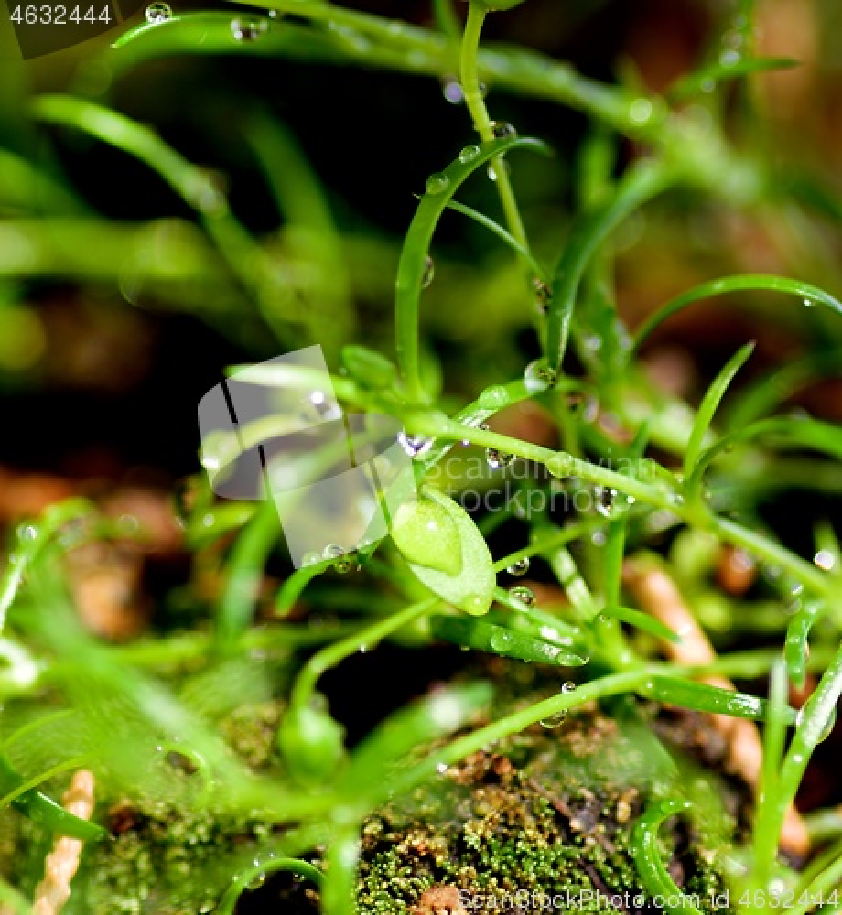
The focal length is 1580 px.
depth reading for the narrow green leaf at 421,247: 38 millimetres.
